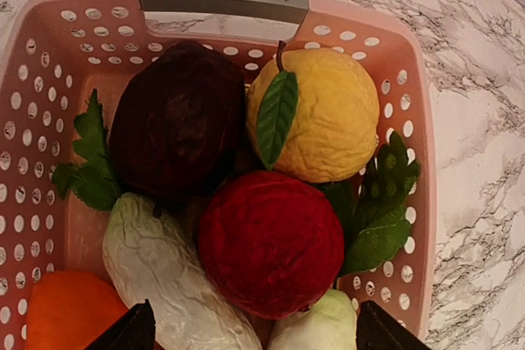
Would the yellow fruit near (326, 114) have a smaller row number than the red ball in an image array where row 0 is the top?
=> Yes.
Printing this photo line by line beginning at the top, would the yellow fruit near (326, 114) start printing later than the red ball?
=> No.
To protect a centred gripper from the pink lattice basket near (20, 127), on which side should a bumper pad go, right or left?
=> Left.
